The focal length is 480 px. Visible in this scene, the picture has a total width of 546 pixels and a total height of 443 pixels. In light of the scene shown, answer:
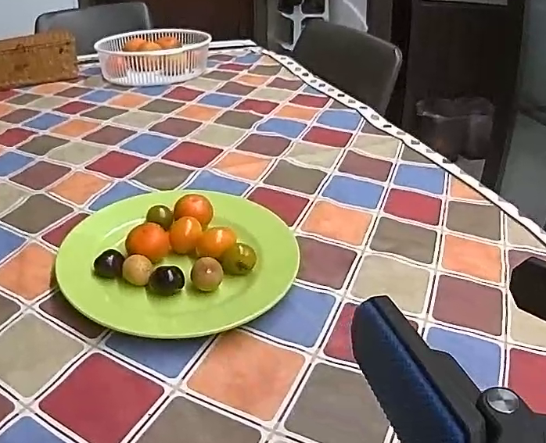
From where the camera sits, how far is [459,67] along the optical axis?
2.37 meters

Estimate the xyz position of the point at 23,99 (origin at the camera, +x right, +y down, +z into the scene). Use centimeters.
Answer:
(-51.0, -24.9, 87.3)

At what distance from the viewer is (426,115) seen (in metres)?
2.29

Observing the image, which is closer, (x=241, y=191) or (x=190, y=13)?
(x=241, y=191)

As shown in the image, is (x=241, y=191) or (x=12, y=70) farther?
(x=12, y=70)

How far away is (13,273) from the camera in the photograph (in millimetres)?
416

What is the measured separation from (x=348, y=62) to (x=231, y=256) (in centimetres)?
63.7

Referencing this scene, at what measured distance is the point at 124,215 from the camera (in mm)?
489

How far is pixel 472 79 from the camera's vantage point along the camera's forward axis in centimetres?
244.1

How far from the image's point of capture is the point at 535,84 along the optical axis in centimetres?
139.2

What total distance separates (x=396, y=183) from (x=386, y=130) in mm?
185

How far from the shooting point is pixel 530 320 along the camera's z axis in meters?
0.40

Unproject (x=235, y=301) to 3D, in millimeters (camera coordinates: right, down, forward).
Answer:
(-30, 66, 398)

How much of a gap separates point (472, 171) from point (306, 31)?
5.281 ft

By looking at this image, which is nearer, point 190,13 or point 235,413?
point 235,413

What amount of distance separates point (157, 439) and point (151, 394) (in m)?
0.04

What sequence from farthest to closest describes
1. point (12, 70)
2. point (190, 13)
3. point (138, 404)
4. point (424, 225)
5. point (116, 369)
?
point (190, 13), point (12, 70), point (424, 225), point (116, 369), point (138, 404)

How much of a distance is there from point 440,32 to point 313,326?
2232 millimetres

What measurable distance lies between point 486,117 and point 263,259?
7.595 feet

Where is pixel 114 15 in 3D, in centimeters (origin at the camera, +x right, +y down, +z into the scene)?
(-47.2, -63.8, 132.8)

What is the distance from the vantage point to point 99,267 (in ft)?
1.33

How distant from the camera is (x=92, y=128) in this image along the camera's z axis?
29.10 inches

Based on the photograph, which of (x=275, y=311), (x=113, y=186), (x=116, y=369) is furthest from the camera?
(x=113, y=186)
